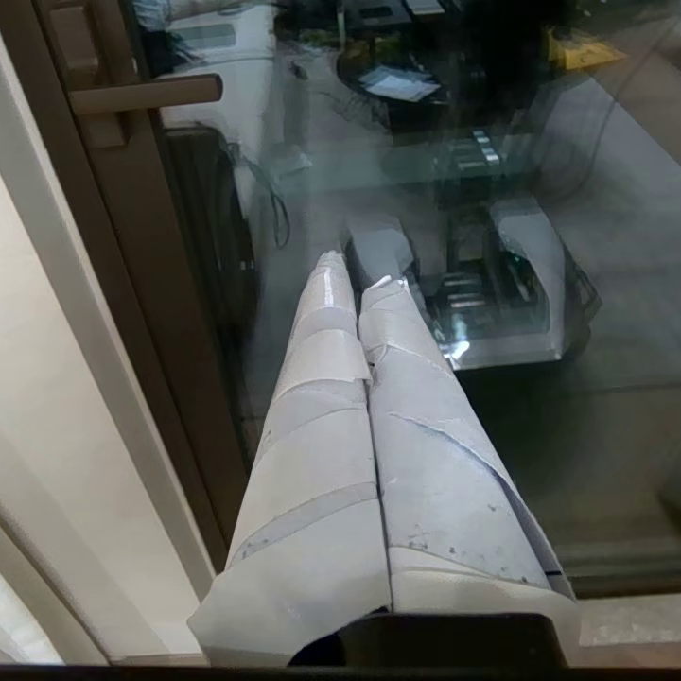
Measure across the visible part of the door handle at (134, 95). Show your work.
True size ~ 11.8 cm
Opposite edges: (71, 103), (223, 86)
Size in the image = sqrt((223 - 71)**2 + (103 - 86)**2) = 153 px
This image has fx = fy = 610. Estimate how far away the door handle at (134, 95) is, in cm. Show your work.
Depth = focal length * true size / size in the image = 610 * 11.8 / 153 = 47.0 cm
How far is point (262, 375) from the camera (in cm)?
77.0
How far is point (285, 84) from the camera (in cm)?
52.7
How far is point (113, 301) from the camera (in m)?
0.61
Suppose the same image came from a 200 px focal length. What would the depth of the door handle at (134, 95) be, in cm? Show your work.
Depth = focal length * true size / size in the image = 200 * 11.8 / 153 = 15.4 cm
